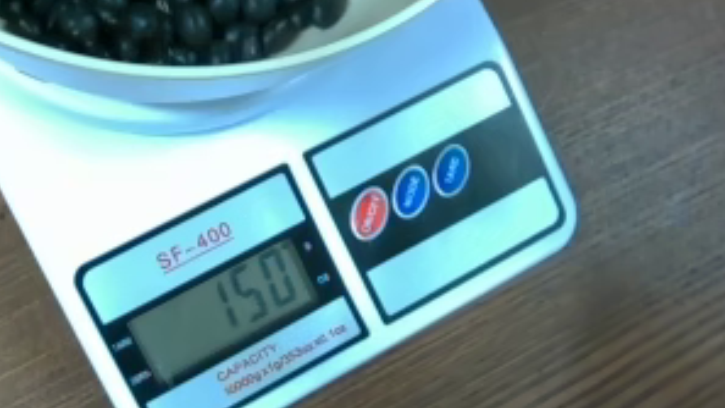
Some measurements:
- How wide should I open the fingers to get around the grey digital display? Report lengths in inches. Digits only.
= 0.8
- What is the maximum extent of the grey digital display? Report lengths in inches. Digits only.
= 2.0
